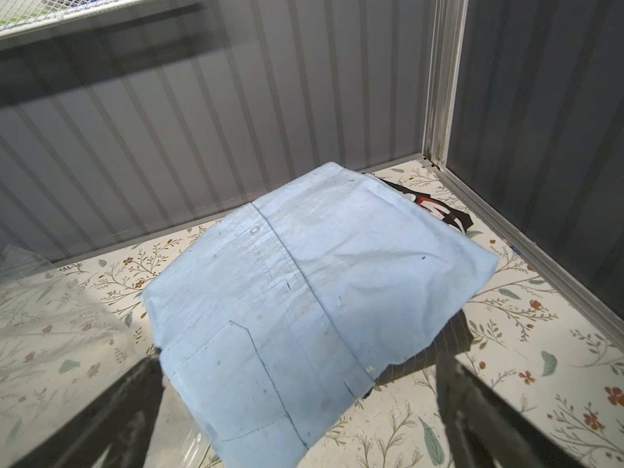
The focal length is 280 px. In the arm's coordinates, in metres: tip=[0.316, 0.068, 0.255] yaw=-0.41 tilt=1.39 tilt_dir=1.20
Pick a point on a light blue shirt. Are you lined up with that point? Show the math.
Light blue shirt: pixel (302, 287)
Going straight down, the gripper lands: below the image
Error right in the image ≈ -0.022 m
Error up in the image ≈ 0.116 m
Image right, in the arm's axes = (cos(yaw), sin(yaw)) = (cos(-0.41), sin(-0.41)) = (0.917, -0.399)
Image up, in the arm's axes = (-sin(yaw), cos(yaw)) = (0.399, 0.917)
Move = error right · image right + error up · image up = -0.022 · (0.917, -0.399) + 0.116 · (0.399, 0.917) = (0.026, 0.115) m
Goal = tip + move = (0.316, 0.068) + (0.026, 0.115) = (0.342, 0.183) m
Distance to move = √(0.026² + 0.115²) = 0.118 m
Lined up (within 0.02 m)? 0.118 ≥ 0.02, so no
